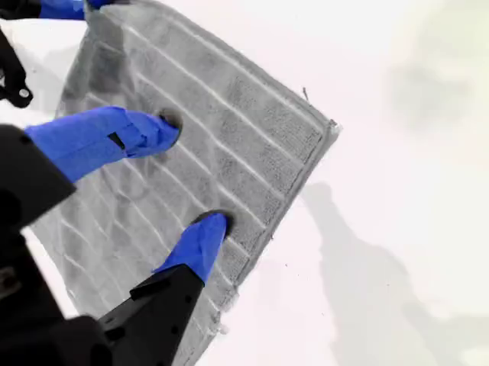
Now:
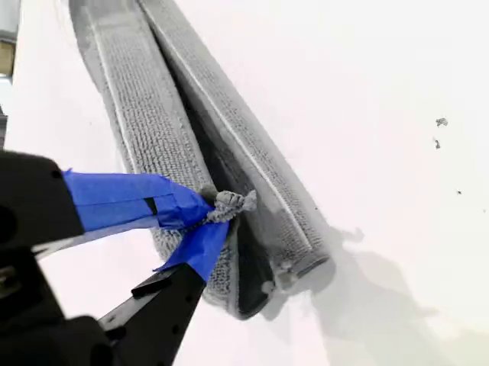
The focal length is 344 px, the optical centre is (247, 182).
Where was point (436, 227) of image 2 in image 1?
[274, 283]
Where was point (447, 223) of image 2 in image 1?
[279, 280]
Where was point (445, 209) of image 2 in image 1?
[277, 271]
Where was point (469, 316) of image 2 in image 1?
[299, 336]
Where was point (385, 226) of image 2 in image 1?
[249, 285]
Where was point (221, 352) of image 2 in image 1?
out of view
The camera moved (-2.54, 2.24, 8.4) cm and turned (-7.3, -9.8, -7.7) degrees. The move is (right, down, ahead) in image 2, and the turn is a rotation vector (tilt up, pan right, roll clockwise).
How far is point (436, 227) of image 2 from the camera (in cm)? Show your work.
Same point in image 1: (274, 283)
Lens distortion: small
Corrected for the turn = (274, 283) rotated by (7.3, 9.8, 7.7) degrees = (322, 245)
Shift in x = 322 - 436 = -114 px
Pixels from centre = 322 - 247 = 75 px
Depth = (focal length * move right - pixels from centre * move ahead) / shift = (344 * (-2.54) - 75 * 8.4) / (-114) = (-873.76 - 630) / (-114) = -1503.76 / (-114) = 13.2 cm
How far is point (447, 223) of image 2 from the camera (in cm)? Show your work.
Same point in image 1: (279, 280)
Lens distortion: small
Corrected for the turn = (279, 280) rotated by (7.3, 9.8, 7.7) degrees = (327, 243)
Shift in x = 327 - 447 = -120 px
Pixels from centre = 327 - 247 = 80 px
Depth = (focal length * move right - pixels from centre * move ahead) / shift = (344 * (-2.54) - 80 * 8.4) / (-120) = (-873.76 - 672) / (-120) = -1545.76 / (-120) = 12.9 cm
